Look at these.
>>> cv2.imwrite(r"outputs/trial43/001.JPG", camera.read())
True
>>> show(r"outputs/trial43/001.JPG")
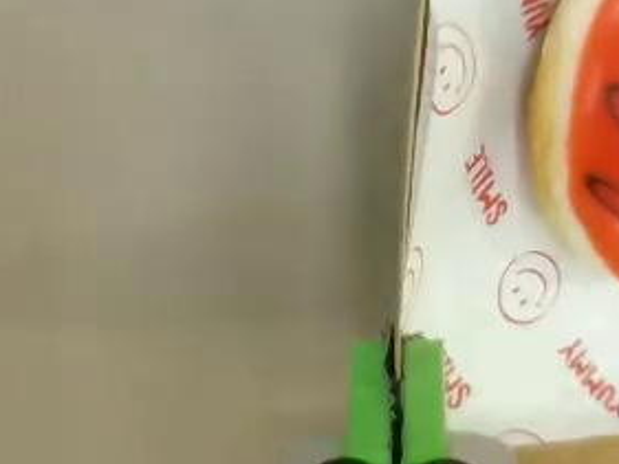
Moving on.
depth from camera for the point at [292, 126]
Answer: Around 0.271 m
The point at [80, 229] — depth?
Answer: Around 0.274 m
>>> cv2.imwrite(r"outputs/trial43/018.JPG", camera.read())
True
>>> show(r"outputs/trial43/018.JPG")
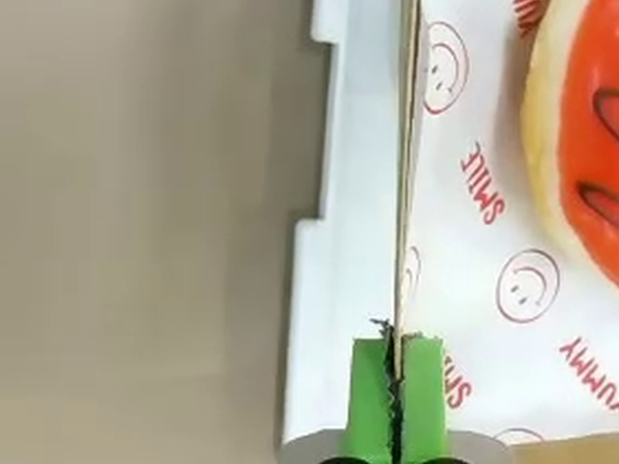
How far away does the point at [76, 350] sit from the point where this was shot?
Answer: Around 0.434 m
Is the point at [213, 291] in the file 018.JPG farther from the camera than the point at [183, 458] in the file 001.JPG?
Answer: Yes
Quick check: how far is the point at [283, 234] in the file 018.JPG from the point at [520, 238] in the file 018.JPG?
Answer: Around 0.270 m
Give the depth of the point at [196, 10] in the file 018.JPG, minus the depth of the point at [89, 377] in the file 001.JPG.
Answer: 0.136 m
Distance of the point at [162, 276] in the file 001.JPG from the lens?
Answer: Around 0.277 m
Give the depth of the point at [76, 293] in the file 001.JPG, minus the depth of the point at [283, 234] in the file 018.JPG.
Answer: -0.181 m
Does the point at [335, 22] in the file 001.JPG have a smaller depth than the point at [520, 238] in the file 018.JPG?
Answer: No
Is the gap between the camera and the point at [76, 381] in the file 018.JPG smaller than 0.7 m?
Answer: Yes
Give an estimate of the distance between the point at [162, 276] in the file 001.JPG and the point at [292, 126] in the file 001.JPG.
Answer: Around 0.069 m
